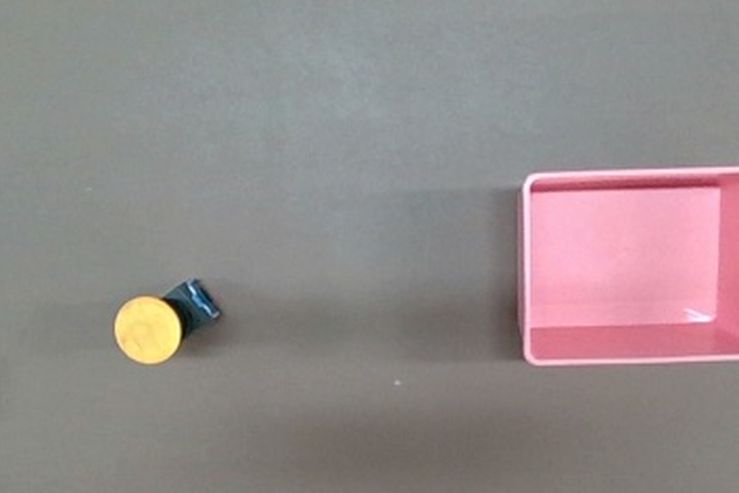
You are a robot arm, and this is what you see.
Would a ruler show the yellow button located at (147,329) as wider than 7.6 cm? True or false? False.
distance camera the pink bin located at (648,266)
No need to be exact. Approximately 52 cm.
